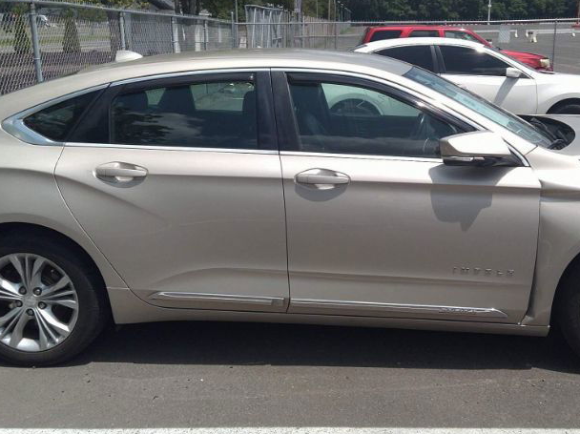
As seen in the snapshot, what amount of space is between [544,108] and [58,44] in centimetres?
625

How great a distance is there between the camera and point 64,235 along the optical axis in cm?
392

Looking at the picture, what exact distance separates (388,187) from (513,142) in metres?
0.69

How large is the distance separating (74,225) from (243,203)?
0.87 meters

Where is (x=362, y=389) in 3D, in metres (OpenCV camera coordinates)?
(0.37, 0.86, 3.74)

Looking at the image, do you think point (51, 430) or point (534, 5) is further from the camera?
point (534, 5)

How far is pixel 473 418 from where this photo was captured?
3.44 meters

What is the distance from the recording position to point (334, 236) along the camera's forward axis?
146 inches

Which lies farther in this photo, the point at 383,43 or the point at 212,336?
the point at 383,43

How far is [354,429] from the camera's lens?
3375 mm

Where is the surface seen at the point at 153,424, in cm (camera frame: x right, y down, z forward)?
(-62, 95, 349)

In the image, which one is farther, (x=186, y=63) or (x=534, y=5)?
(x=534, y=5)

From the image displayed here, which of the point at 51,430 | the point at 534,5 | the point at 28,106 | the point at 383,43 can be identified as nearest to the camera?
the point at 51,430

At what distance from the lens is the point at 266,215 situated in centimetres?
373

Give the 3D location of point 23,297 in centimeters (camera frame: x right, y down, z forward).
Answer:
(-139, 42, 400)

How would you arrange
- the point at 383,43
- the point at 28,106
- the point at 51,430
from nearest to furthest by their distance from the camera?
the point at 51,430 < the point at 28,106 < the point at 383,43

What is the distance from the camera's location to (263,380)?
388 centimetres

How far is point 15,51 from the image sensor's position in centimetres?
875

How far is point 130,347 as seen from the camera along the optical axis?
14.2 ft

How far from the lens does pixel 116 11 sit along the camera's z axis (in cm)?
1047

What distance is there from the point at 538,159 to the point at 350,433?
1.61m

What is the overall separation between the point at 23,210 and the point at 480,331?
2411 mm

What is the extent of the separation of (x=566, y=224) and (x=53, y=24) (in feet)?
24.9
